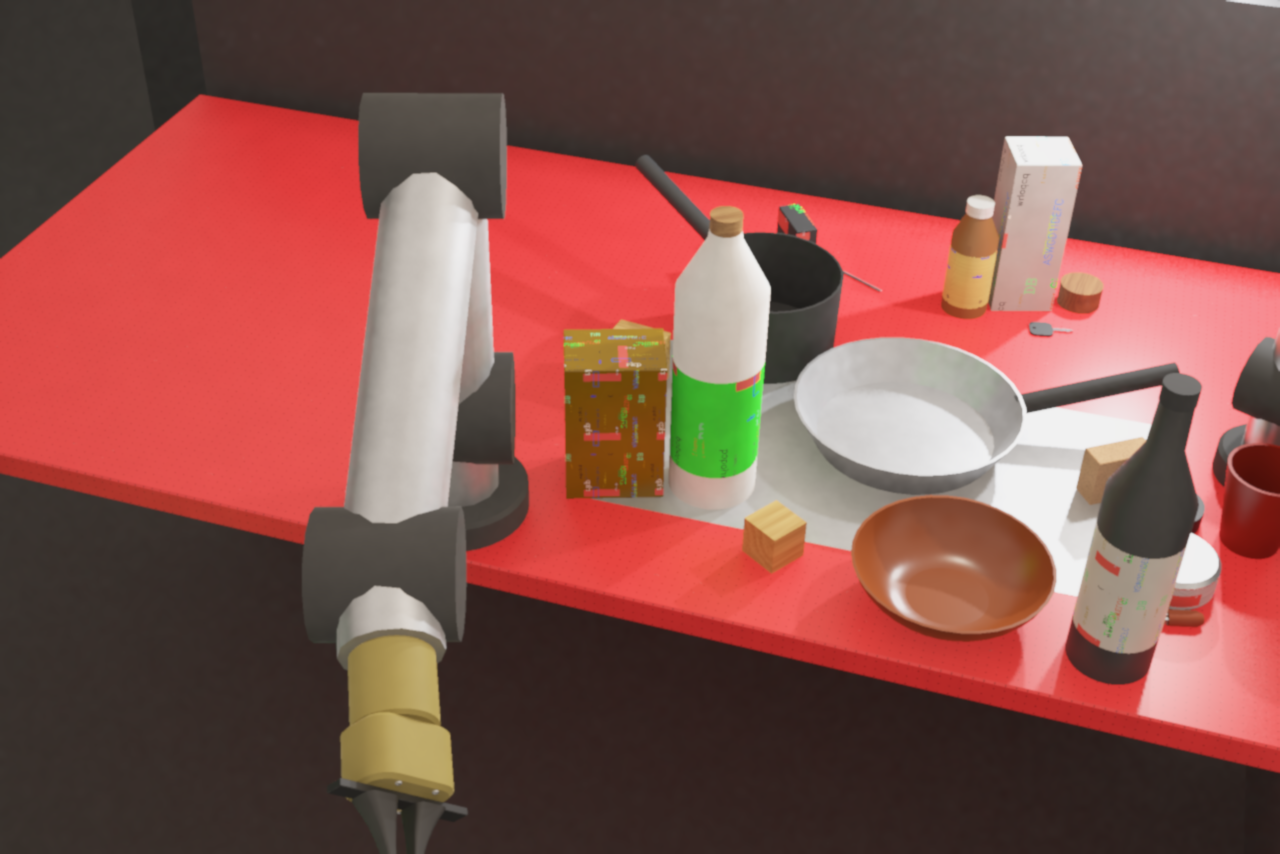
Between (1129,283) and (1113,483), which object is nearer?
(1113,483)

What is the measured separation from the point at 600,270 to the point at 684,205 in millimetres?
146

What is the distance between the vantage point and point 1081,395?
1.666 m

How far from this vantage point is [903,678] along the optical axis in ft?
4.713

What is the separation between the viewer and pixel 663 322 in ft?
6.068

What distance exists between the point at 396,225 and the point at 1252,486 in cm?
87.1

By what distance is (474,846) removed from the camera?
2.233 m

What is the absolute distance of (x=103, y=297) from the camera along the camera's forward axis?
1872mm

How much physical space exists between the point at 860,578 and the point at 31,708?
4.990 feet

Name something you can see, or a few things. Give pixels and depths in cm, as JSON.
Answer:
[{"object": "block", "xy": [774, 536], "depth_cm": 149.2}, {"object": "bowl", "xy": [953, 567], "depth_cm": 151.8}]

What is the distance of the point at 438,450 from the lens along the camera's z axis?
4.122ft

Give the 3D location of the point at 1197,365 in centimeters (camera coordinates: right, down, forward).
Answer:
(62.9, -6.9, 179.9)

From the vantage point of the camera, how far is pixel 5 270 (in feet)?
6.281

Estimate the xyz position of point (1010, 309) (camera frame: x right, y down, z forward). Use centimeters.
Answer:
(43.7, -13.8, 187.9)

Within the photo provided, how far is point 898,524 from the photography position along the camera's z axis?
1.527m

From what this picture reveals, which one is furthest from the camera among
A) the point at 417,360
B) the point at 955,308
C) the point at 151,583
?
the point at 151,583

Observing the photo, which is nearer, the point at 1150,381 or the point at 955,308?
the point at 1150,381

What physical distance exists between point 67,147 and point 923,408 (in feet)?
9.147
